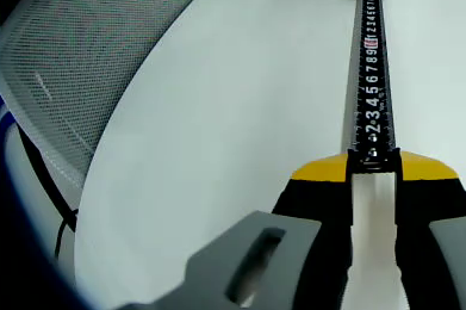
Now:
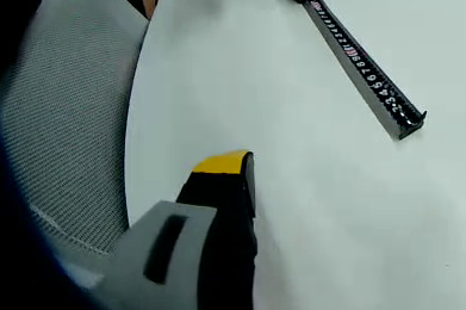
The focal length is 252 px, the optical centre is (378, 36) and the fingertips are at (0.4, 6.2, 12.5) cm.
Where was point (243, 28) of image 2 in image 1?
[293, 6]
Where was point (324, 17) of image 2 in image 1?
[369, 4]
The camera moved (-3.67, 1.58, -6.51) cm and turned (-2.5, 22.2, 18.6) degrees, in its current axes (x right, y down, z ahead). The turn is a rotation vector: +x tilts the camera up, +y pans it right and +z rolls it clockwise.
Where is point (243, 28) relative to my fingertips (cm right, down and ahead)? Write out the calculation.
Same point in image 1: (293, 6)
Lens distortion: too large to triangulate
Estimated depth ≈ 29.4 cm
Right of the camera ≈ -17.5 cm
Down from the camera ≈ -1.1 cm
Offset = (right, down, depth) - fingertips = (-17.5, -1.1, 29.4) - (0.4, 6.2, 12.5) = (-17.9, -7.3, 16.9) cm
Is that point where the fingertips would close? no
